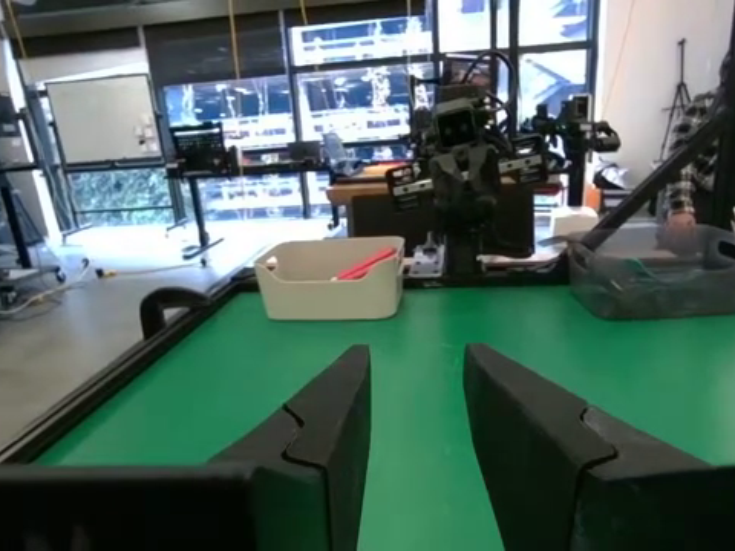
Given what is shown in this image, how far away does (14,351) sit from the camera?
280.0 cm

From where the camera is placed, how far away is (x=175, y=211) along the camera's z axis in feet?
15.775

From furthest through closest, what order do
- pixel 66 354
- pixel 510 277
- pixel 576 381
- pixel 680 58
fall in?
pixel 680 58 → pixel 66 354 → pixel 510 277 → pixel 576 381

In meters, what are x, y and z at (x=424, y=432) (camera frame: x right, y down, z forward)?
(0.047, 0.129, 0.407)

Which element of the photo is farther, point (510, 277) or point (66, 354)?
point (66, 354)

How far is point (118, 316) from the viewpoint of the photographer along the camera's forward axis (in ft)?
10.581

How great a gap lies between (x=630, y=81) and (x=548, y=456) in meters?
4.617

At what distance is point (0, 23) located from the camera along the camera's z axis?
175.72 inches

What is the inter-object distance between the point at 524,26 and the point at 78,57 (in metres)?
4.013

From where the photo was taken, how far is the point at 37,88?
4.654m

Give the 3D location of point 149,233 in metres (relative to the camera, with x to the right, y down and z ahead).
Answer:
(-2.150, -0.414, 4.886)

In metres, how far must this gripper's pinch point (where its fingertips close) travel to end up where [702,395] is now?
0.428

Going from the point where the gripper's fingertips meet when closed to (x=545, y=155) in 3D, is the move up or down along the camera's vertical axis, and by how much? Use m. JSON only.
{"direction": "up", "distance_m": 0.157}

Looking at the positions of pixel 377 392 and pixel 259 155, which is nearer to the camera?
pixel 377 392

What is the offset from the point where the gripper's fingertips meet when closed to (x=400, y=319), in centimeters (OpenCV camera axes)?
(3.2, 3.7, 53.8)

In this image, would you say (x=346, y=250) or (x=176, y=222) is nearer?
(x=346, y=250)

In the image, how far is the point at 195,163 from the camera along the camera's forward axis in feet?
13.424

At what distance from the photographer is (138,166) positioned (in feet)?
15.504

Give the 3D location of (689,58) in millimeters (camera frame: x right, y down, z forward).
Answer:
(2431, -1635, 3702)

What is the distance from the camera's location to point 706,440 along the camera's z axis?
367mm

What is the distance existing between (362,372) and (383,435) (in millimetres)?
338

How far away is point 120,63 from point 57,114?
78.9 centimetres

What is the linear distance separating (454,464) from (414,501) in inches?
1.89

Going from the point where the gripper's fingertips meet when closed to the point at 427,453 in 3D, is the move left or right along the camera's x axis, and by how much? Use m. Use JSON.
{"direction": "right", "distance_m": 0.036}

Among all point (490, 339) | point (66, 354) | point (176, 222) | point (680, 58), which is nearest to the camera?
point (490, 339)

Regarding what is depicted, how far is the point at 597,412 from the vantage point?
72mm

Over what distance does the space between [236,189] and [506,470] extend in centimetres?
467.7
